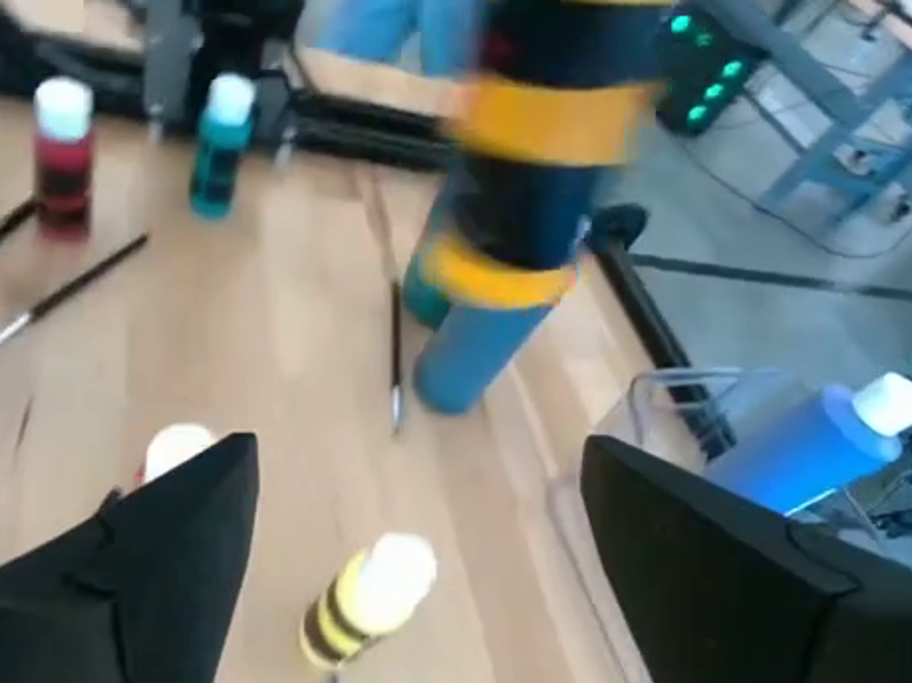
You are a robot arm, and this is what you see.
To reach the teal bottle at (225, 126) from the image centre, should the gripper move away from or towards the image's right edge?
away from

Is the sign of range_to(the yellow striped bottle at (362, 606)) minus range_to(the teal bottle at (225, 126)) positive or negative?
negative

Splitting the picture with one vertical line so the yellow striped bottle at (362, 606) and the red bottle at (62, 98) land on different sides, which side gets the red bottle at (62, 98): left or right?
left

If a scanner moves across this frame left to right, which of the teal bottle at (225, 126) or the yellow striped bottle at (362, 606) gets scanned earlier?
the teal bottle

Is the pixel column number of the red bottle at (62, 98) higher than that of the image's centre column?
no

